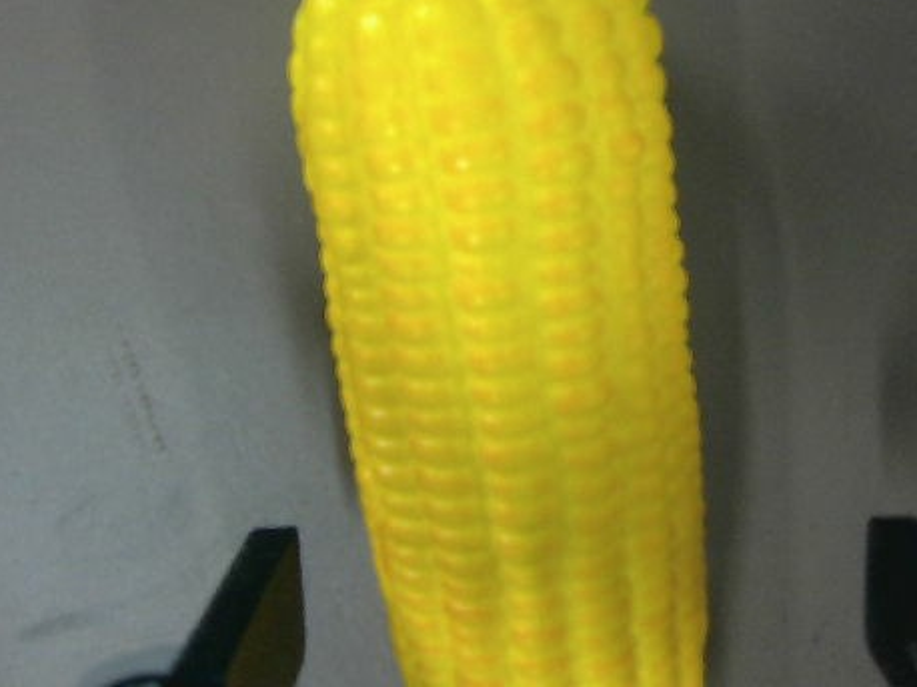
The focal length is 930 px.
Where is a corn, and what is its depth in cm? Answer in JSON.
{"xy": [479, 115], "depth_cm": 10.9}
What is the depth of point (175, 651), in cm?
16.4
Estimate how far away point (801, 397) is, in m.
0.16
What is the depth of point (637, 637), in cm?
12.7
